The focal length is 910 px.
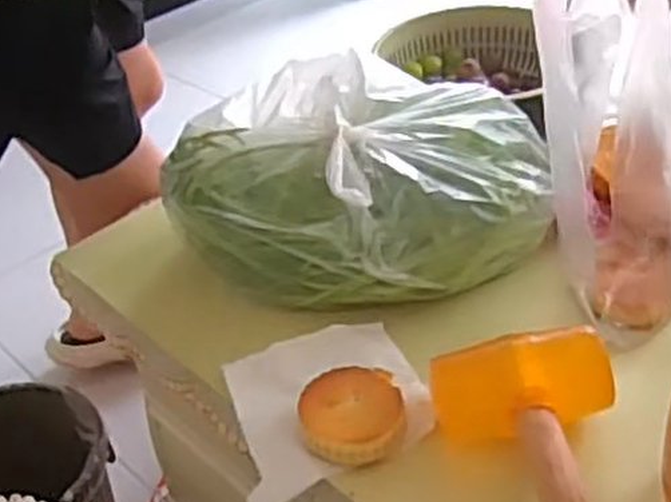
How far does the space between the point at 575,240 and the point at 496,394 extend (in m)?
0.159

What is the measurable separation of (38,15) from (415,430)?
49.8cm

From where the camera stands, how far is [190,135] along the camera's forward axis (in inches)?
29.74

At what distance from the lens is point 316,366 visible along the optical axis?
0.678 m

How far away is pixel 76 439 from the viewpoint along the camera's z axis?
98.5cm

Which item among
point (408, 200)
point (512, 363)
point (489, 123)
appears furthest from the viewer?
point (489, 123)

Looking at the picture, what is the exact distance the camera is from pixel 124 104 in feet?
2.923

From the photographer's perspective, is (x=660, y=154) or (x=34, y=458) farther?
(x=34, y=458)

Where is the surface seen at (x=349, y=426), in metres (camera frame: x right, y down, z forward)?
(0.009, 0.119, 0.622)

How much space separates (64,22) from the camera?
0.816m

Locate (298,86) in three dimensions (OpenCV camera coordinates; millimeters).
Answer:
(-32, -145, 795)

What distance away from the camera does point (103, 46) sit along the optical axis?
2.787 feet

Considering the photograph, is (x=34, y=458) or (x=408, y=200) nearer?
(x=408, y=200)

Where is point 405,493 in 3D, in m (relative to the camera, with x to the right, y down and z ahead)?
(0.045, 0.157, 0.599)

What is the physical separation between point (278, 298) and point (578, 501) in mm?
301

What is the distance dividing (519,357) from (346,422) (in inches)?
4.87

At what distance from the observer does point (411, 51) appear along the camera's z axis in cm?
101.3

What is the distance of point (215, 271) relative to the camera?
30.25 inches

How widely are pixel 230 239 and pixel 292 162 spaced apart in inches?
3.34

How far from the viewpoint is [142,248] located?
0.863 meters

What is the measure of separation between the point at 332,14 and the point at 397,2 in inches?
7.90

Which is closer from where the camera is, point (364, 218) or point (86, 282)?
point (364, 218)

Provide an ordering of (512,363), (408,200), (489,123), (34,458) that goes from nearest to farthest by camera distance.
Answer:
(512,363) → (408,200) → (489,123) → (34,458)
